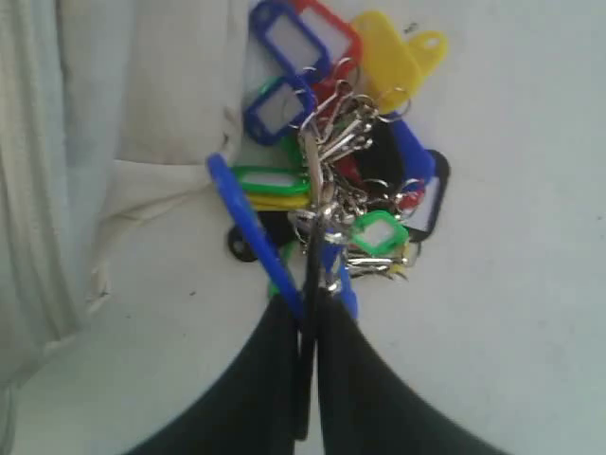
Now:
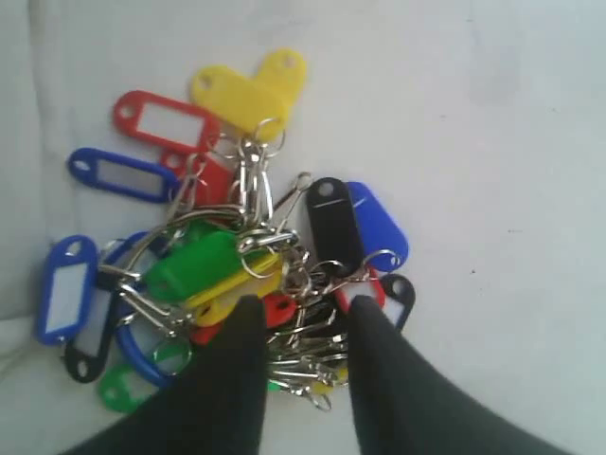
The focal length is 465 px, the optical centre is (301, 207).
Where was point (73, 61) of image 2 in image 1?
out of view
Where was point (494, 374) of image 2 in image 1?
[588, 321]
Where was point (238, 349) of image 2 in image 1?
on the gripper
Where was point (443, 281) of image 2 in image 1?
[566, 225]
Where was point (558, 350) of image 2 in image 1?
out of view
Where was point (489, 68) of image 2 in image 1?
out of view
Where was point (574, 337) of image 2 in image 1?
out of view
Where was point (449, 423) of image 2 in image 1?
on the gripper
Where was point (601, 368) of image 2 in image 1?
out of view
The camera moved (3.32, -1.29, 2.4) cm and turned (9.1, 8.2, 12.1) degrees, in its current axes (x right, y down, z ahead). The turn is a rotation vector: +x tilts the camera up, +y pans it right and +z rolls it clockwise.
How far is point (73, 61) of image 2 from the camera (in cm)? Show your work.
Same point in image 1: out of view, so can't triangulate
Depth ~ 21.1 cm
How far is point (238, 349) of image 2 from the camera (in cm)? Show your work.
Same point in image 1: it moves with the camera, so can't triangulate
Depth ~ 8.9 cm
